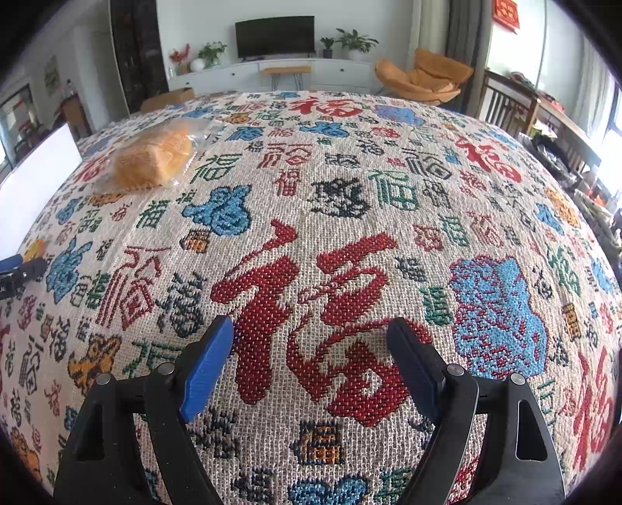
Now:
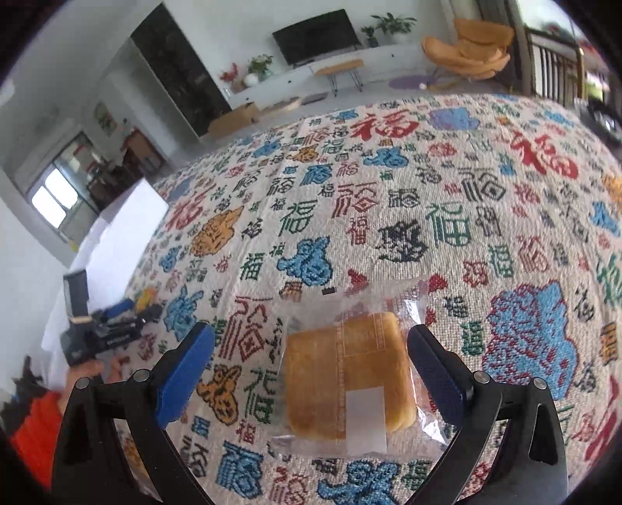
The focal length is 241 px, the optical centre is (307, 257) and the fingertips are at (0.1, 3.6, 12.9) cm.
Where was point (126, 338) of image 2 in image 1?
[2, 292]
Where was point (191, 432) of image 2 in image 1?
[64, 429]
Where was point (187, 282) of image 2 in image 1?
[78, 234]
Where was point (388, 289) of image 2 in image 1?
[323, 244]
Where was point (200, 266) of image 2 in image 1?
[96, 216]
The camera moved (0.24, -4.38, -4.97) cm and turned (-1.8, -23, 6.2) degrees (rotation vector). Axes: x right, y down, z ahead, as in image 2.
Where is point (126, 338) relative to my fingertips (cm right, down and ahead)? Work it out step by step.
Same point in image 1: (2, 292)
Lens distortion: too large to triangulate
Depth by eye ≈ 21.2 cm
Right of the camera ≈ -21.5 cm
Down from the camera ≈ 9.6 cm
Offset = (right, down, depth) − fingertips = (-21.5, 9.6, 21.2) − (0.1, 3.6, 12.9) = (-21.6, 6.0, 8.3) cm
Is that point where the fingertips would close? no
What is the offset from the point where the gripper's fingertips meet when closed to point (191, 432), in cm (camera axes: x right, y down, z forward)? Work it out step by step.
Same point in image 1: (64, 429)
Lens distortion: too large to triangulate
Depth by eye ≈ 16.5 cm
Right of the camera ≈ -11.2 cm
Down from the camera ≈ 16.8 cm
Offset = (right, down, depth) − fingertips = (-11.2, 16.8, 16.5) − (0.1, 3.6, 12.9) = (-11.3, 13.2, 3.6) cm
Is that point where the fingertips would close? no
